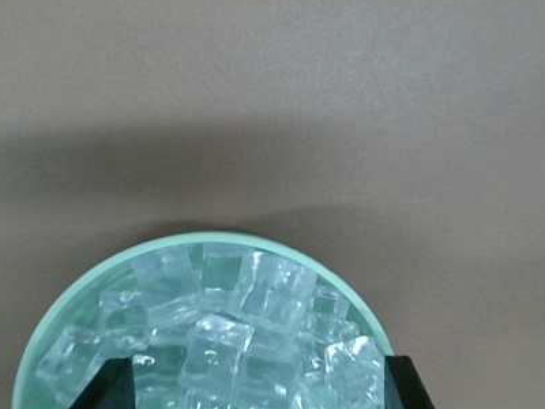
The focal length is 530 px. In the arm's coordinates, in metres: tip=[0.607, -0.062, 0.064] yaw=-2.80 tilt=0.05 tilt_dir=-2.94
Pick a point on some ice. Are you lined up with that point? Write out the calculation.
Ice: at (270, 297)
Where the gripper would land: (259, 337)
Offset right in the image ≈ 0.004 m
Offset up in the image ≈ 0.015 m
Image right, in the arm's axes = (cos(yaw), sin(yaw)) = (cos(-2.80), sin(-2.80)) = (-0.942, -0.335)
Image up, in the arm's axes = (-sin(yaw), cos(yaw)) = (0.335, -0.942)
Move = offset right * image right + offset up * image up = 0.004 * (-0.942, -0.335) + 0.015 * (0.335, -0.942) = (0.001, -0.015) m
New position = tip + move = (0.607, -0.062) + (0.001, -0.015) = (0.608, -0.077) m
Distance to move = sqrt(0.001^2 + (-0.015)^2) = 0.015 m
Lined up (within 0.02 m)? 0.015 < 0.02, so yes
